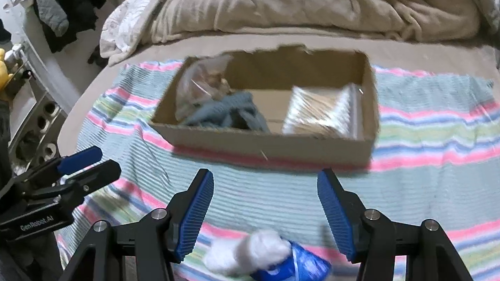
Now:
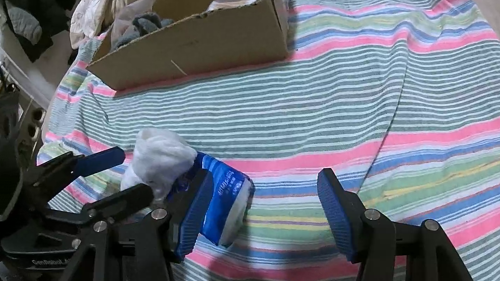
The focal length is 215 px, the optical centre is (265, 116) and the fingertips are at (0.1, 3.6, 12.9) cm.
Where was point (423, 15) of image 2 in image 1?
[464, 123]
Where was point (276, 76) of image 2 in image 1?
[357, 184]
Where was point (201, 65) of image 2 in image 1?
[285, 156]
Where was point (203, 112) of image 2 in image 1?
[293, 206]
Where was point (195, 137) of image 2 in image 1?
[283, 226]
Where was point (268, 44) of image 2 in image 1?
[357, 159]
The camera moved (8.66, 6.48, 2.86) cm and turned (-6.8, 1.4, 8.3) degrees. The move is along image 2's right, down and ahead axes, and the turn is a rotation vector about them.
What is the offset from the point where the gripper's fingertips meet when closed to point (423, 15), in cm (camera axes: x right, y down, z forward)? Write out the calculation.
Same point in image 1: (464, 123)
Lens distortion: too large to triangulate
Depth ~ 18.0 cm
Right of the camera ~ 18.6 cm
Down from the camera ~ -11.9 cm
Offset = (right, down, depth) - fingertips = (18.6, -11.9, 18.0) - (0.1, 3.6, 12.9) = (18.5, -15.5, 5.1) cm
If I closed now, would that point be between the fingertips? no
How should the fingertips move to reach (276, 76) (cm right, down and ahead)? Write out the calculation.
Same point in image 1: (357, 184)
Lens distortion: too large to triangulate
Depth ~ 17.8 cm
Right of the camera = (x - centre x) * depth / focal length = (276 - 265) * 17.8 / 215 = 0.9 cm
Down from the camera = (y - centre y) * depth / focal length = (76 - 116) * 17.8 / 215 = -3.3 cm
Offset = (right, down, depth) - fingertips = (0.9, -3.3, 17.8) - (0.1, 3.6, 12.9) = (0.8, -6.9, 4.9) cm
If I closed now, would that point be between the fingertips? no
